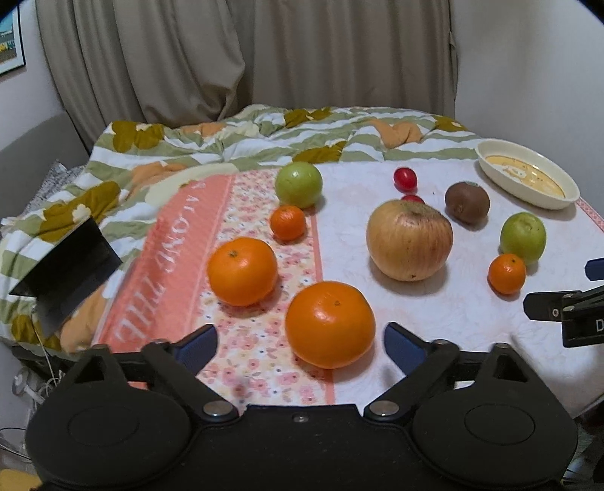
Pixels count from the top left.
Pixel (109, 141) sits 861 mm from the camera.
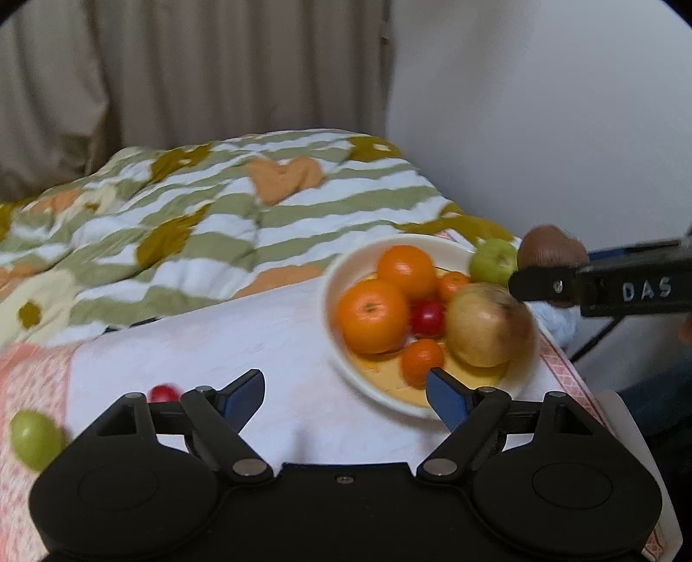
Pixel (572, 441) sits 61 mm from the camera.
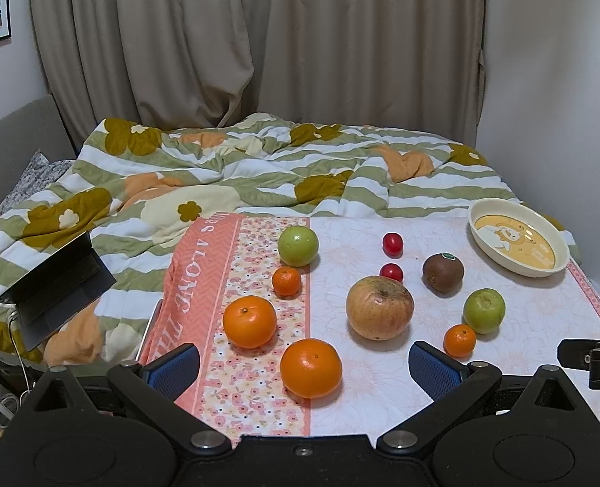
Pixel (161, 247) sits 797 mm from the camera.
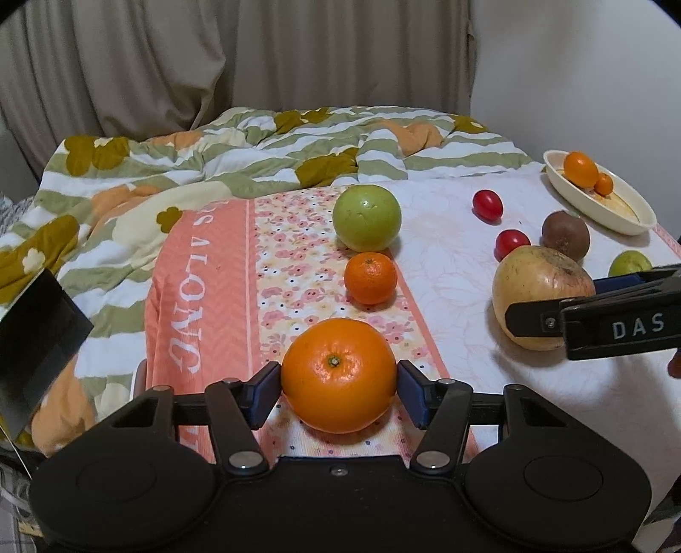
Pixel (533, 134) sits 945 mm from the camera.
